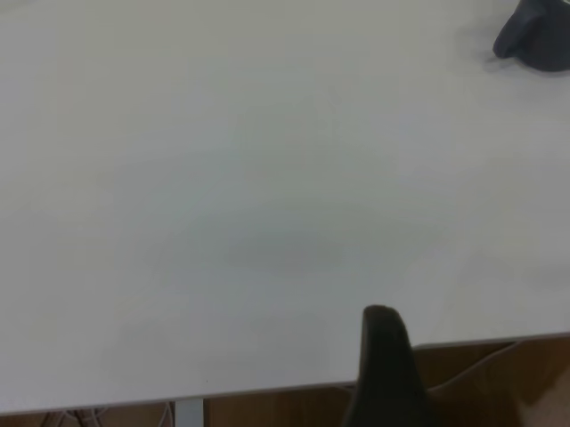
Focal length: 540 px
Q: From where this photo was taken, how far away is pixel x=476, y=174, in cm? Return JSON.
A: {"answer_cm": 53.8}
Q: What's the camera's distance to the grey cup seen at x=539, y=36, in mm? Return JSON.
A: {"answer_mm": 551}
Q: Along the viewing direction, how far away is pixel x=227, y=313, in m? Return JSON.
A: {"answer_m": 0.486}
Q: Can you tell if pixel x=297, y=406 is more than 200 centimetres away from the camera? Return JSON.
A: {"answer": false}
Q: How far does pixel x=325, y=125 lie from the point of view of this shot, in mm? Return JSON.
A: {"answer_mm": 564}
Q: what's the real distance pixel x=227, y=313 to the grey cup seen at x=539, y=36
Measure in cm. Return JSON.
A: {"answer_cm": 41.0}
